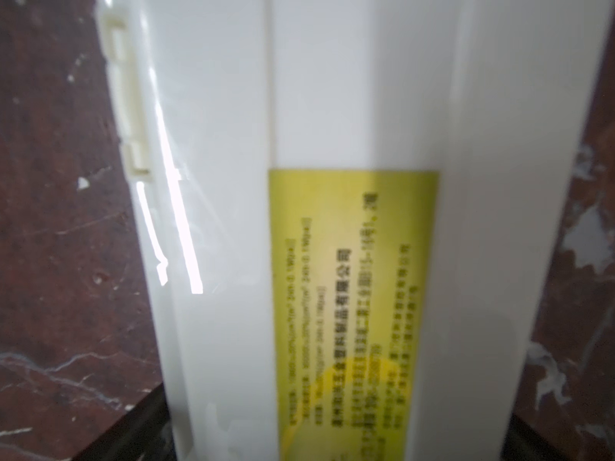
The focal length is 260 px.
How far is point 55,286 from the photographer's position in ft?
0.300

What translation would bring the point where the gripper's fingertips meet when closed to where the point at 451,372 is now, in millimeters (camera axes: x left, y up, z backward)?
(-27, 23, 41)

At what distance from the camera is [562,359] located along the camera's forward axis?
0.299ft

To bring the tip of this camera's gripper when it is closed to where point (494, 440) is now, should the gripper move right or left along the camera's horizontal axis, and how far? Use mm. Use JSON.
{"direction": "right", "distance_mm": 39}

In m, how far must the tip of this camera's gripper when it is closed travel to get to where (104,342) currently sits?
0.079

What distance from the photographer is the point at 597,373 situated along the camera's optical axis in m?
0.092

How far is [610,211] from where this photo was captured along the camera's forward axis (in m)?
0.077

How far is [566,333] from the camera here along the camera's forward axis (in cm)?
8.8

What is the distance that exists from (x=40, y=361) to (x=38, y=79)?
9.1cm

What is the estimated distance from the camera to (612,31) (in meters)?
0.066

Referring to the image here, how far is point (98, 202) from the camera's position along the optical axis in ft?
0.274

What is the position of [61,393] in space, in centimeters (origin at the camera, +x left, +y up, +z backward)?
(9.5, -5.9, -10.3)

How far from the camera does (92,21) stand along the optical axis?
0.071 meters

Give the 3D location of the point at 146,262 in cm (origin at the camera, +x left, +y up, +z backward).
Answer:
(5.3, -1.0, -8.8)

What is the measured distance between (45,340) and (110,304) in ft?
0.099

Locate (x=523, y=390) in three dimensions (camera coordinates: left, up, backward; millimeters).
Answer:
(-83, -57, -95)

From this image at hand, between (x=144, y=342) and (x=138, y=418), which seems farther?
(x=144, y=342)

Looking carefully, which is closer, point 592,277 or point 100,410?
point 592,277

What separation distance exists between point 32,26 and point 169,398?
9.8cm

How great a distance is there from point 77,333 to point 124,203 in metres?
0.051

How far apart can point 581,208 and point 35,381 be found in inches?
7.87

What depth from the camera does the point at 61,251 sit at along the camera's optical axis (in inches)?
3.47

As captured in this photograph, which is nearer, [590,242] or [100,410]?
[590,242]
